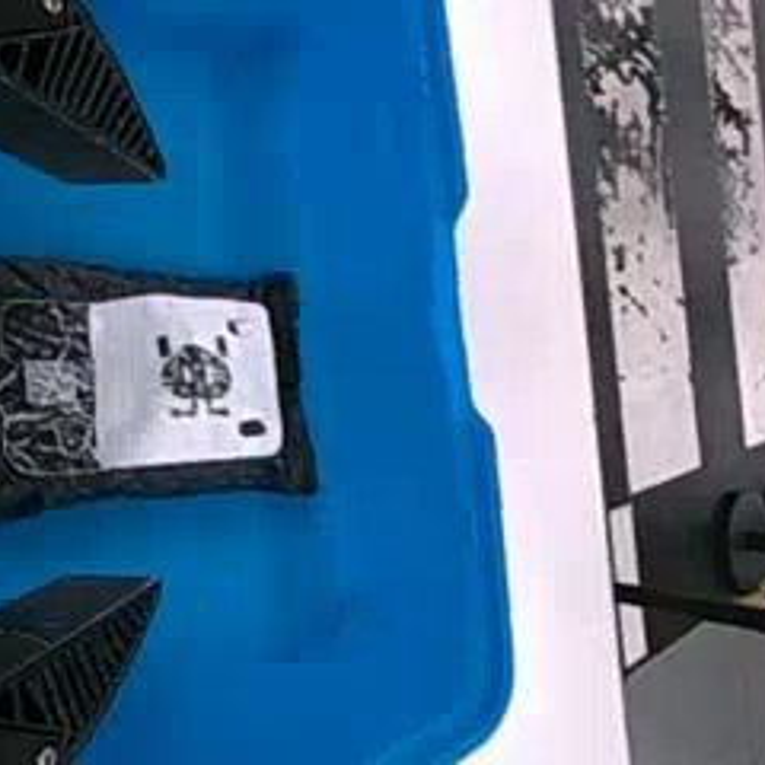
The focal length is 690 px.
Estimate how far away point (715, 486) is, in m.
2.14
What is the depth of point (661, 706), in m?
1.85
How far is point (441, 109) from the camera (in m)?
0.27
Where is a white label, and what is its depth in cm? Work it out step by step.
Location: (183, 349)
Endpoints: (181, 298), (191, 460)
Apparent size = sqrt((191 - 181)**2 + (460 - 298)**2) = 162 px
Real size ~ 6.1 cm
Depth = focal length * real size / apparent size = 690 * 6.1 / 162 = 26.0 cm
